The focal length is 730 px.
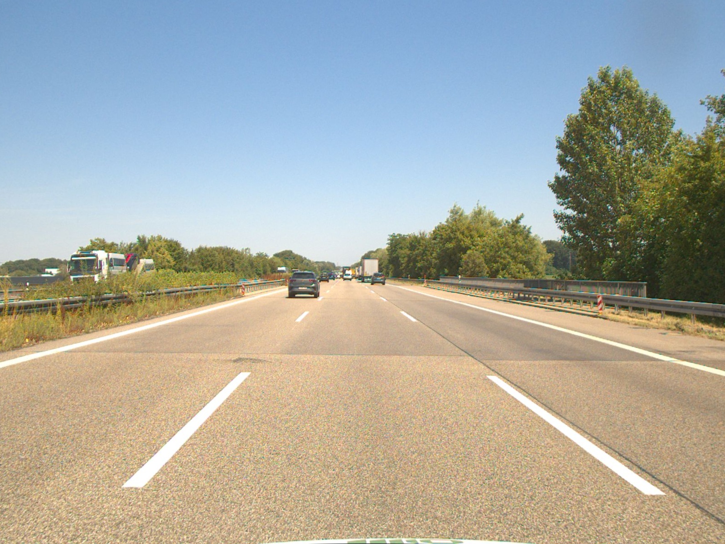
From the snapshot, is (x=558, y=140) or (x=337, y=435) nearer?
(x=337, y=435)

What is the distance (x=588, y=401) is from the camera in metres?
9.00

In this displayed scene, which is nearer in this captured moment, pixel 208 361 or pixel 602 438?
pixel 602 438

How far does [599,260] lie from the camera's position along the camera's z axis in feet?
122

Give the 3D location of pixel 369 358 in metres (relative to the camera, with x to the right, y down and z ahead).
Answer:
(0.13, 1.50, 13.26)

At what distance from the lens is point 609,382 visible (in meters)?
10.5

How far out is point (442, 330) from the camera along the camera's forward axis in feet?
65.2

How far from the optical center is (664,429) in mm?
7379

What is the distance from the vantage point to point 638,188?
123 ft

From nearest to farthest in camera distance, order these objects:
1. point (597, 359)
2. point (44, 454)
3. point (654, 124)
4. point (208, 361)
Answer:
1. point (44, 454)
2. point (208, 361)
3. point (597, 359)
4. point (654, 124)

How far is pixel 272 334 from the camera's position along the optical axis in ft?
60.8

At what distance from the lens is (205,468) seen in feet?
18.9

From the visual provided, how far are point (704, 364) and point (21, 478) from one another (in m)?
11.2

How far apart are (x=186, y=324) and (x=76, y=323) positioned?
3398mm

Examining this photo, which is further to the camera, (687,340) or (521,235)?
(521,235)

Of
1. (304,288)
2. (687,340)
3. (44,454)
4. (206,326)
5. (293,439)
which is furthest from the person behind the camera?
(304,288)

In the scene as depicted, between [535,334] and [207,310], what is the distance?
1518 centimetres

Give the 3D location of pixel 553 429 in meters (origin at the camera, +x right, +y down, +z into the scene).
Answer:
(1.91, 1.51, 7.32)

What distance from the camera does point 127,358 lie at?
12976 millimetres

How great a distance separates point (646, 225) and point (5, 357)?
85.4 ft

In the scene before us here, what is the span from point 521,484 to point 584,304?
26502 millimetres

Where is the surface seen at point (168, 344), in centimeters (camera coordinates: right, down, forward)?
(-414, 148, 1563)

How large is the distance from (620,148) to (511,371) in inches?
1217
